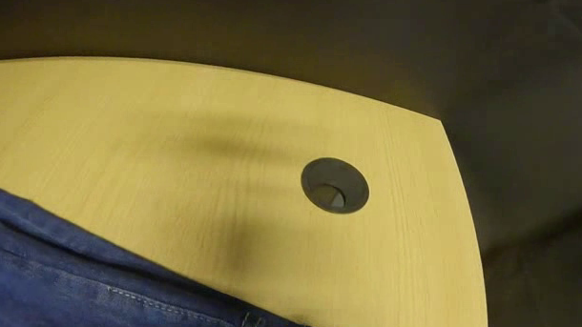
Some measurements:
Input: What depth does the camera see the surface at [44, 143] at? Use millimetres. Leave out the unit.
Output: 203
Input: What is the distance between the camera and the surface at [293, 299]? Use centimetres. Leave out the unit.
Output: 16.3
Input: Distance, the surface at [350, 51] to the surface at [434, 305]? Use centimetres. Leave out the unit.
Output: 26.4
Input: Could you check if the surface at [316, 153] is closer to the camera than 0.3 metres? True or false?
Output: true
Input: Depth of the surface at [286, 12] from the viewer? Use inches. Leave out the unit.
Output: 9.9
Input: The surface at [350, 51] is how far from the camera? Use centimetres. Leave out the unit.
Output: 28.5
